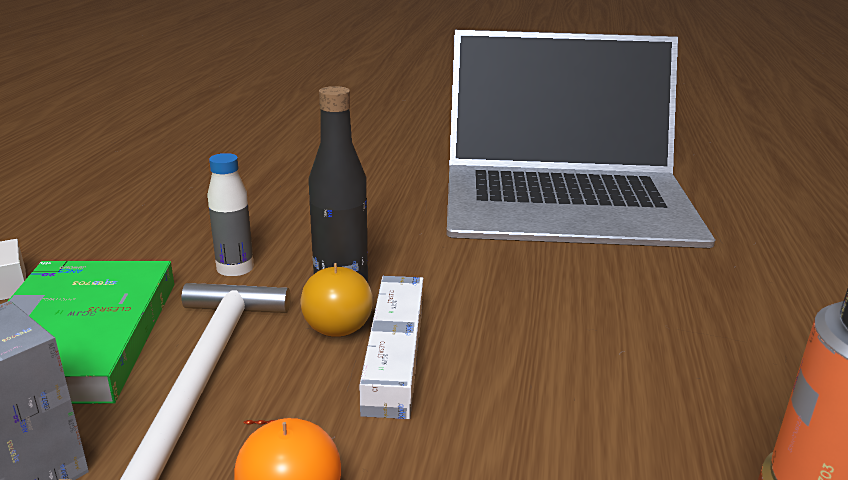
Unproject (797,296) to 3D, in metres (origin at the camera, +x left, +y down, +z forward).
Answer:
(-0.426, 0.064, 0.854)

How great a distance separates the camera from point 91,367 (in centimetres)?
66.1

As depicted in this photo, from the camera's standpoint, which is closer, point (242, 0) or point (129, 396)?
point (129, 396)

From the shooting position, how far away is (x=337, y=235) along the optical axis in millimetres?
776

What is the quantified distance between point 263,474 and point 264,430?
0.117ft

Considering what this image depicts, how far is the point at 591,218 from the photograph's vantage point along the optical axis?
99.8cm

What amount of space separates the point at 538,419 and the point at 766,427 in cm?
19.9

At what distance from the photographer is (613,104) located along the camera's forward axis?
3.780 feet

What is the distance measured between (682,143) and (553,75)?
30.2 centimetres

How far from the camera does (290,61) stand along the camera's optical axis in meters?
1.747

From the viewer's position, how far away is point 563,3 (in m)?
2.502

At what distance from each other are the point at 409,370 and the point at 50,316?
14.23 inches

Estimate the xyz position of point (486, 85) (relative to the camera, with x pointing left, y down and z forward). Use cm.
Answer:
(-9.7, -23.9, 115.9)

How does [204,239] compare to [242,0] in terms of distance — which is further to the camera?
[242,0]

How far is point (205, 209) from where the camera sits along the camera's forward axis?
1.026 metres

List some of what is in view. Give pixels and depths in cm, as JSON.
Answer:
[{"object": "book", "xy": [96, 318], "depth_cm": 72.9}]

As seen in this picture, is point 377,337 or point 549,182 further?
point 549,182

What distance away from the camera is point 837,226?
1020mm
